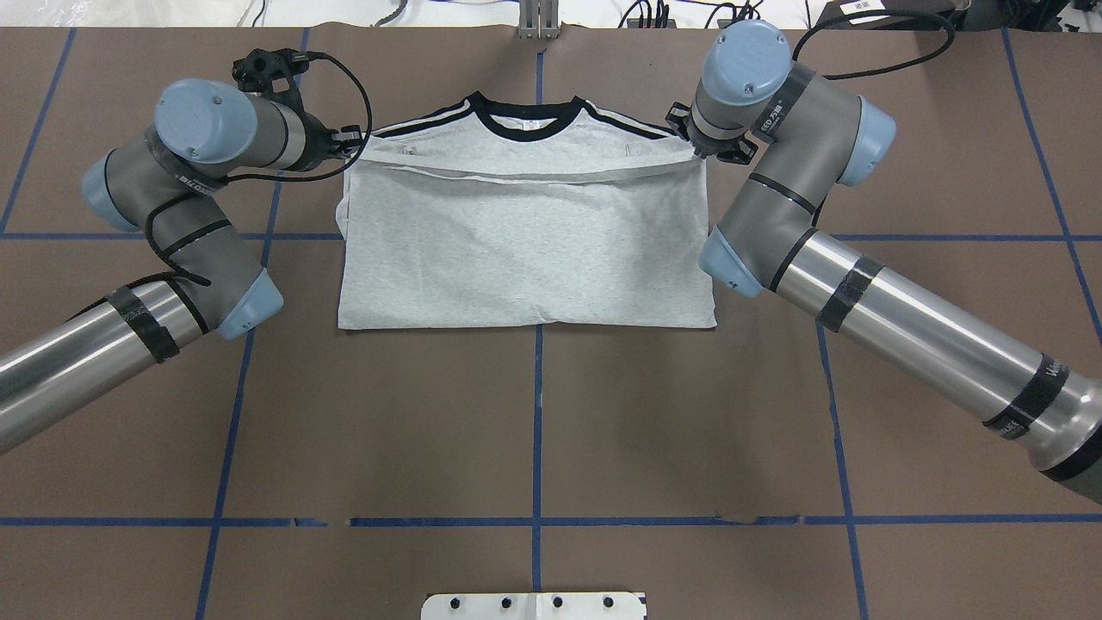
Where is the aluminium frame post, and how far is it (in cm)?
(539, 19), 99.1 cm
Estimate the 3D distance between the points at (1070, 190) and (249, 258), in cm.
117.1
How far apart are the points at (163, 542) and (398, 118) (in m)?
0.677
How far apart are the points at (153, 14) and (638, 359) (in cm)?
115.5
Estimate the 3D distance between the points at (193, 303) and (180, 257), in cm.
5.0
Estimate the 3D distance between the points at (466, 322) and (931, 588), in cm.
67.7
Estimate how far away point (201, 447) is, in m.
0.788
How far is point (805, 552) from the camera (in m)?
0.744
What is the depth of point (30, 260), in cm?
86.5
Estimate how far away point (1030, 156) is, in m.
0.963
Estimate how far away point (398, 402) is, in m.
0.811
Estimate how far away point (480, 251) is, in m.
0.888
